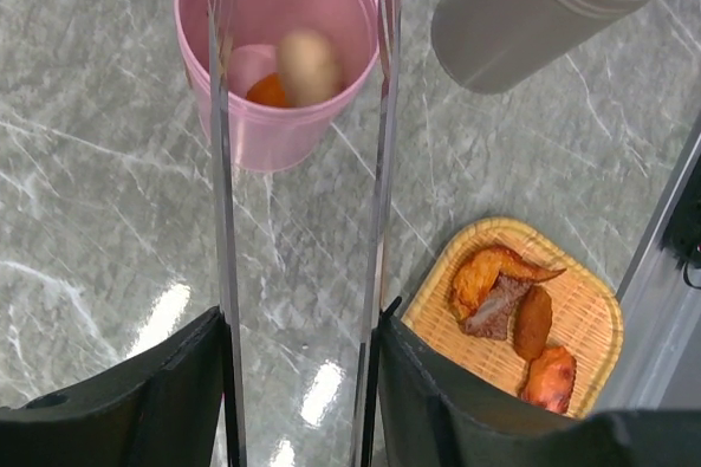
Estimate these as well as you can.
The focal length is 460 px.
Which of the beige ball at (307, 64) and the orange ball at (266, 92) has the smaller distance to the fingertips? The beige ball.
